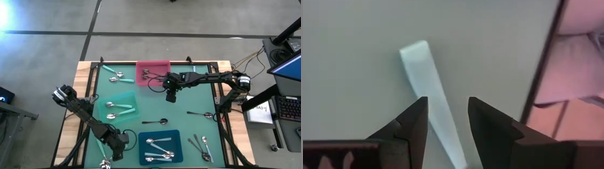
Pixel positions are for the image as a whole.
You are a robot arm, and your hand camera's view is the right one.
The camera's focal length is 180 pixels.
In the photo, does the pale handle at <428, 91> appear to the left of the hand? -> Yep
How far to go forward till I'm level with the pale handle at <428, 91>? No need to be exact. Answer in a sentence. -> Along where the gripper points, the separation between its tips and the pale handle at <428, 91> is 0.02 m.
